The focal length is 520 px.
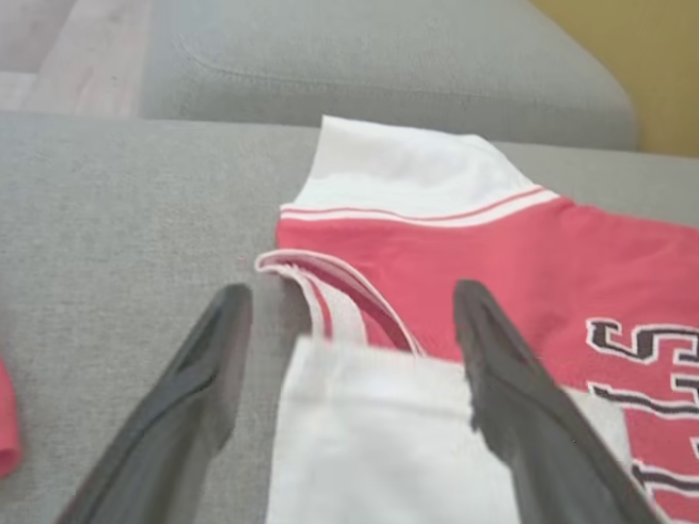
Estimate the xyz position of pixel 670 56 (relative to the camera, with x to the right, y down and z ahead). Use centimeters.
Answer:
(39.2, -25.2, 62.2)

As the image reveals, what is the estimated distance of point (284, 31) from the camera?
50.5 cm

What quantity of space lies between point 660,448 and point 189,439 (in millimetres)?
188

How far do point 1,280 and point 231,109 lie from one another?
313mm

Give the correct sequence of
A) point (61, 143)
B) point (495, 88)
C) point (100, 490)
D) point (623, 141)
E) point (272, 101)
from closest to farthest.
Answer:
point (100, 490) < point (61, 143) < point (272, 101) < point (495, 88) < point (623, 141)

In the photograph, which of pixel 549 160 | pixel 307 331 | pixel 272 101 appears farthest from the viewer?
pixel 272 101

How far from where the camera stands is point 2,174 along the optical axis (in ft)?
0.834

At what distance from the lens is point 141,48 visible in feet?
3.931

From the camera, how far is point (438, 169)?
0.983 ft

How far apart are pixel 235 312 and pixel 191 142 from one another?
236mm

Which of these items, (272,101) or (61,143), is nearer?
(61,143)

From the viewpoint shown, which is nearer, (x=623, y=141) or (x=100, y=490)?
(x=100, y=490)

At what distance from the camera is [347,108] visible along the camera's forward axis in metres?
0.501

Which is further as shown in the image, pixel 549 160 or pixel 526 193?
pixel 549 160

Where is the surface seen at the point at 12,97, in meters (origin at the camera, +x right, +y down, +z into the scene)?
(-0.626, -0.306, 0.947)

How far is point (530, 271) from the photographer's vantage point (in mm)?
246

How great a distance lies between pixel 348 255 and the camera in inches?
9.41

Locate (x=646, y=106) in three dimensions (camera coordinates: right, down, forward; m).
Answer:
(0.380, -0.200, 0.657)

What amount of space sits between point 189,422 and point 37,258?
177 mm

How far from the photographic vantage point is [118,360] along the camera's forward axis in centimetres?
18.6

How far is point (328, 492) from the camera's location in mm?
164

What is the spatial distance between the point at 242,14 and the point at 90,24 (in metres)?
0.958

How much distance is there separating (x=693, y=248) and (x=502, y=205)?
108 millimetres
